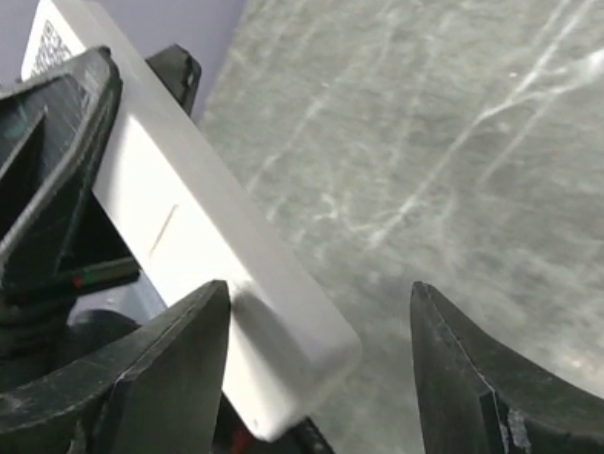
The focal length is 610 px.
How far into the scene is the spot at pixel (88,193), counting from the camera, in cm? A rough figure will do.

19

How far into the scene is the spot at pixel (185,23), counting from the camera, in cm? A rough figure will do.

61

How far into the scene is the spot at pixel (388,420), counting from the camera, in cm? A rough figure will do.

34

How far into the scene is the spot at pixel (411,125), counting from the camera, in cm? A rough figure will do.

37

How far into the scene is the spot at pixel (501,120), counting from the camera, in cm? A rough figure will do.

32

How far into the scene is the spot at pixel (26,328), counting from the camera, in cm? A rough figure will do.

26

